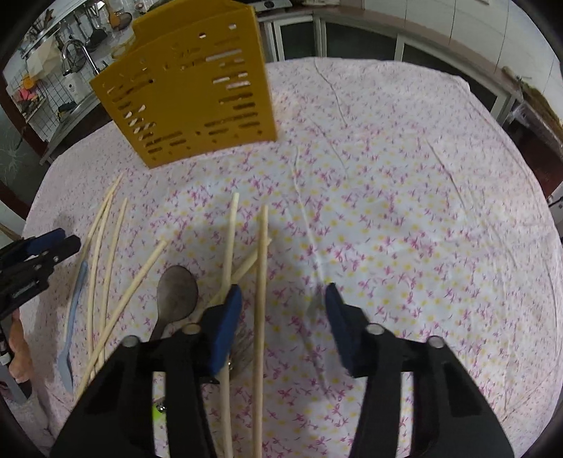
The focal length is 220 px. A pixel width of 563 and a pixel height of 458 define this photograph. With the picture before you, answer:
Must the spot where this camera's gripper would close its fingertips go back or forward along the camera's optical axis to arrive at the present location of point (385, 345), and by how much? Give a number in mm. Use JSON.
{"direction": "back", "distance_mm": 64}

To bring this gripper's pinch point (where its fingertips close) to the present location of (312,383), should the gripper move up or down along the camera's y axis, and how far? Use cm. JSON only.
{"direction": "down", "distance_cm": 5.5}

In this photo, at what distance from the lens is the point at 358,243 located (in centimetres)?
14.0

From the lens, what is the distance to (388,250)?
135 mm

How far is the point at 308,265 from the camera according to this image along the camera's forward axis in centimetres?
13.8

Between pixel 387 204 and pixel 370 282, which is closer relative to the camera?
pixel 370 282

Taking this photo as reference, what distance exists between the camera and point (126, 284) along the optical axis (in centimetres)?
14.7

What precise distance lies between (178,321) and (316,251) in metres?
0.108

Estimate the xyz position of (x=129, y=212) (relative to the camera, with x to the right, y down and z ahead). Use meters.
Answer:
(-0.156, -0.019, 0.181)

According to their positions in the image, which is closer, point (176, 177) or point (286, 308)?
point (286, 308)

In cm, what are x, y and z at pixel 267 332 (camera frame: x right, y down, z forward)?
(-0.9, 6.2, 12.3)

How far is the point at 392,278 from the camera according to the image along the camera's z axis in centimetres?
12.7

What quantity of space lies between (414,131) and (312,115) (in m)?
0.110

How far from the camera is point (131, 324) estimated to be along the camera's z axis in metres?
0.132

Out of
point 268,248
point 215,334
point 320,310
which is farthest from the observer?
point 268,248

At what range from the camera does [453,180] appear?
0.490 ft

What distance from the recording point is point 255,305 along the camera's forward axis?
0.132 metres

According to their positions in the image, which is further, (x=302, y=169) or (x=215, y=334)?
(x=302, y=169)

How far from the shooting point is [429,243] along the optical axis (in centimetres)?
13.1

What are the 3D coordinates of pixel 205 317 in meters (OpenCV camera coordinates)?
(-0.035, 0.039, 0.088)

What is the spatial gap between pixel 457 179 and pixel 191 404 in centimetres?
23.8

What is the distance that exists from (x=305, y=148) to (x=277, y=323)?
14.5 cm

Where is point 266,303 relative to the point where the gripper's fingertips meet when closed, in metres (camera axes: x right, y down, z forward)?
(-0.011, 0.009, 0.002)

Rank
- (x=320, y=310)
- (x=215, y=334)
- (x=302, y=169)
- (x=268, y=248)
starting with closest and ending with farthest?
(x=215, y=334)
(x=320, y=310)
(x=268, y=248)
(x=302, y=169)

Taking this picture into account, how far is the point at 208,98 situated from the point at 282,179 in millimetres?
94

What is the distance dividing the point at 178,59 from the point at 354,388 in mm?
253

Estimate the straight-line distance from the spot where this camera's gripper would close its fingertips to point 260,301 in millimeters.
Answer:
17
